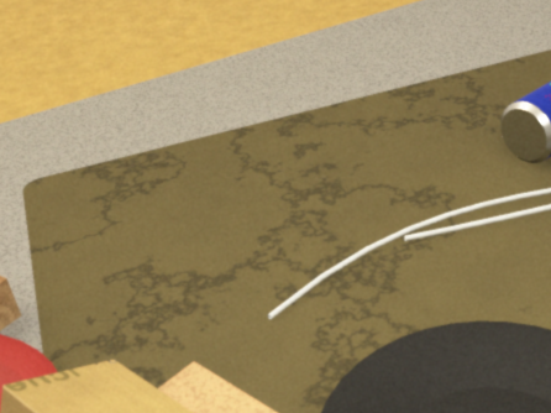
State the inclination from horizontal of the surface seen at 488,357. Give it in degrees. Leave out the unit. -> 21
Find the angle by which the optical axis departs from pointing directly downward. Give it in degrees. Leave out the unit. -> 58
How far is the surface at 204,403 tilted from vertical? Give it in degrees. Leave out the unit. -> 90
